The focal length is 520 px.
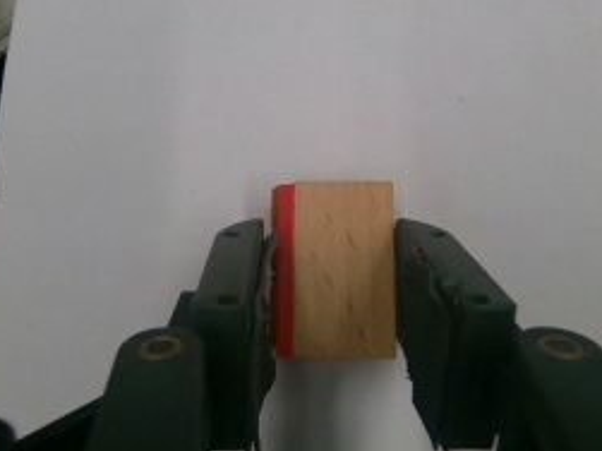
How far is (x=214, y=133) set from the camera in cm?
12.6

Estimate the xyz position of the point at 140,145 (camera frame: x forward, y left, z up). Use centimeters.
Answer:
(12.5, 3.9, 1.9)

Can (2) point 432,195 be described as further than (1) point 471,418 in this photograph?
Yes

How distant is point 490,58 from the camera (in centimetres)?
13.0

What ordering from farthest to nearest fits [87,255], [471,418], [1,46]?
[1,46], [87,255], [471,418]

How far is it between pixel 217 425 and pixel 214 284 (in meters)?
0.019

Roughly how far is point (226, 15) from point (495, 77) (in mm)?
69

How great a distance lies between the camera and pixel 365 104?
5.01 inches

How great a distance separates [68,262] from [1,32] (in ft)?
0.442

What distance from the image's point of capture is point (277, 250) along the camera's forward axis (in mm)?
90

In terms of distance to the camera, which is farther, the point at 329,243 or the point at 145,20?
the point at 145,20

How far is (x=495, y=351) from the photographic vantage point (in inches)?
2.76

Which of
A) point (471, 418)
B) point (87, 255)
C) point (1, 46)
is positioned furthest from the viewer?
point (1, 46)

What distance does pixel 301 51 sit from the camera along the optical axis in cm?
13.0

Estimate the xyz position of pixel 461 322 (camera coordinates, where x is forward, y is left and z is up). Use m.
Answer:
(0.069, -0.021, -0.013)

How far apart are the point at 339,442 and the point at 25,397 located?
0.070m

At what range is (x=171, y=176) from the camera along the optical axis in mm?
124

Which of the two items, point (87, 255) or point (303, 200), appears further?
point (87, 255)

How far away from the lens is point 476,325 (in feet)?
0.225

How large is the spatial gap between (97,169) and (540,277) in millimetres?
106

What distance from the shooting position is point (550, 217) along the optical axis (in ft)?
0.400

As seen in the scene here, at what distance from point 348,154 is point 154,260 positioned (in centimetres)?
5.2

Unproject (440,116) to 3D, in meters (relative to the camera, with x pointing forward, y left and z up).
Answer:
(0.127, -0.033, 0.026)
